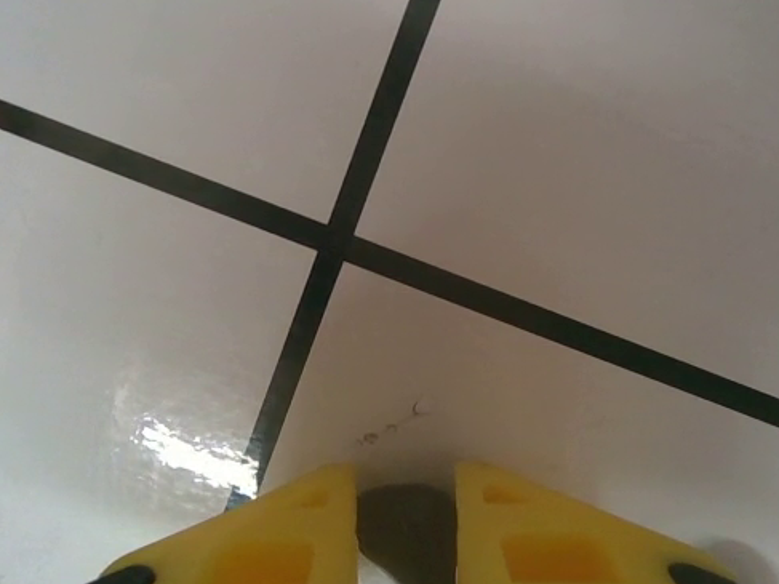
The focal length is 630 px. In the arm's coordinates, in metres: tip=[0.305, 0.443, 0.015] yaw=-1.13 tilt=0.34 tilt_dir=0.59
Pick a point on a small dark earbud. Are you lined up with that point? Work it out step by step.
Small dark earbud: pixel (415, 530)
Where the gripper would land: (407, 496)
Offset right in the image ≈ 0.001 m
Offset up in the image ≈ -0.006 m
Image right, in the arm's axes = (cos(yaw), sin(yaw)) = (cos(-1.13), sin(-1.13)) = (0.427, -0.904)
Image up, in the arm's axes = (-sin(yaw), cos(yaw)) = (0.904, 0.427)
Move = offset right × image right + offset up × image up = 0.001 × (0.427, -0.904) + (-0.006) × (0.904, 0.427) = (-0.005, -0.003) m
Target = tip + move = (0.305, 0.443) + (-0.005, -0.003) = (0.300, 0.440) m
Distance to move = √((-0.005)² + (-0.003)²) = 0.006 m
Lined up (within 0.02 m)? 0.006 < 0.02, so yes
